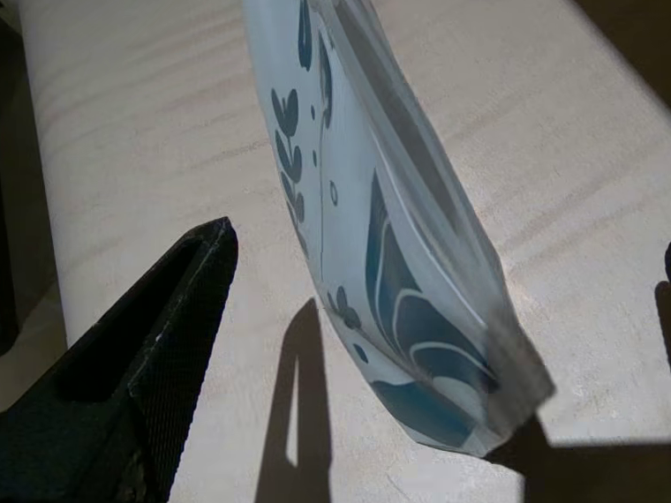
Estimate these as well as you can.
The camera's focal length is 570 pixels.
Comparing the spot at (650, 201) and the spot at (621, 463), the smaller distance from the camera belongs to the spot at (621, 463).
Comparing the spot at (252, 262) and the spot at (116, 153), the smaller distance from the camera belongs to the spot at (252, 262).
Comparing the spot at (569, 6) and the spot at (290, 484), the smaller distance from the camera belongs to the spot at (290, 484).
